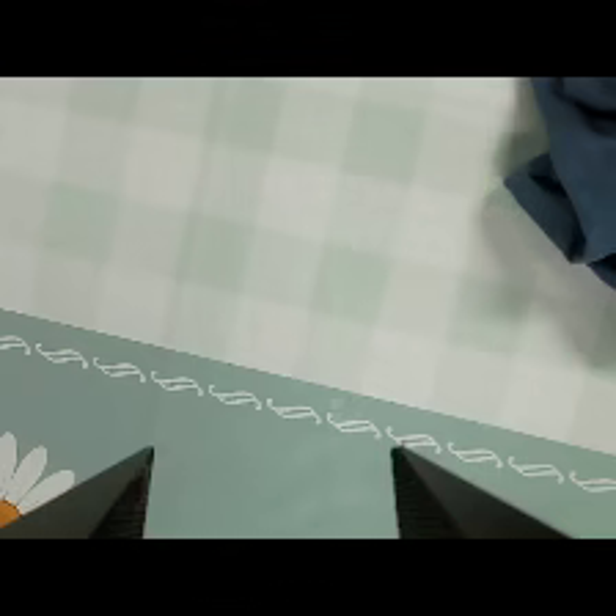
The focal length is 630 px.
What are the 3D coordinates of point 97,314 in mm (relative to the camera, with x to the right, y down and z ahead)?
(-100, -16, 371)

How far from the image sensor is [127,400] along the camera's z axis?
37.5 cm

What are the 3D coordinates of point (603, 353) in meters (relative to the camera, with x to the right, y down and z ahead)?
(0.188, 0.006, 0.354)

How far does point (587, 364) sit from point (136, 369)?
0.258 metres

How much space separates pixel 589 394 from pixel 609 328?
3.8cm

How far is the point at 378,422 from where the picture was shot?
36.8 centimetres

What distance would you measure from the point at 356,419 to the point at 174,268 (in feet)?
0.452

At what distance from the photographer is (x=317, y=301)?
36.2 cm

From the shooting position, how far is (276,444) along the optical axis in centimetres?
37.3

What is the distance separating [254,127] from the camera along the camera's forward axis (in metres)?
0.352

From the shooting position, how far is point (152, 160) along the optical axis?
0.358m

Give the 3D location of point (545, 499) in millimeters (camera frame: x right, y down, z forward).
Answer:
(161, 91, 366)

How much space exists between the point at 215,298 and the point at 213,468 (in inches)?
4.01

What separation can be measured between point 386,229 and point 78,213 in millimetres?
177

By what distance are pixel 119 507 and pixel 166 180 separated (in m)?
0.240

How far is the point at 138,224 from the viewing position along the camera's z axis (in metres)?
0.363

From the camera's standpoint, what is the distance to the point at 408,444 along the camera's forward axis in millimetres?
369

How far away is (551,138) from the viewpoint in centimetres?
33.0
